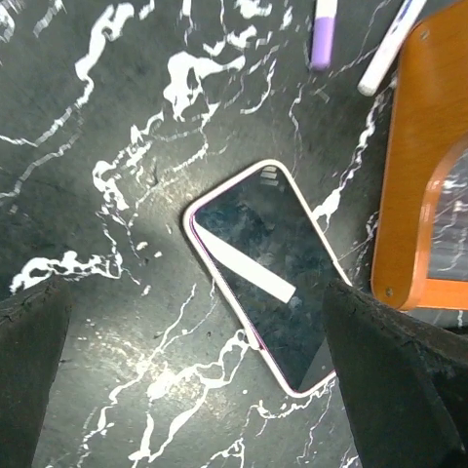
left or right of the jaws: the white phone case seen at x=264, y=163
A) left
B) right
Answer:
B
Give the depth of the white phone case seen at x=264, y=163 relative to the camera.
A) 50.4 cm
B) 26.3 cm
Answer:
B
